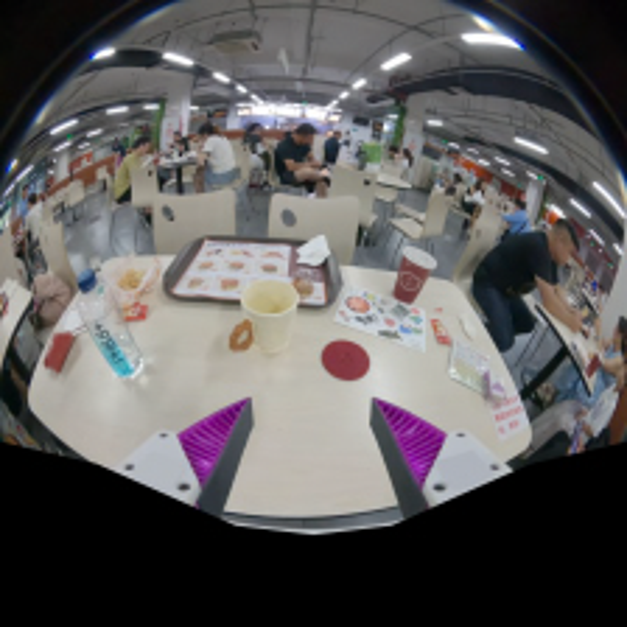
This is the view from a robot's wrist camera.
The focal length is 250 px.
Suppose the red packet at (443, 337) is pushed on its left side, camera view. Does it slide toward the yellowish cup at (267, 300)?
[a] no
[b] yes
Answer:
[a] no
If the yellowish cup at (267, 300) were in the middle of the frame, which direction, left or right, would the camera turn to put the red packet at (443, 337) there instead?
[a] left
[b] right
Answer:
[b] right
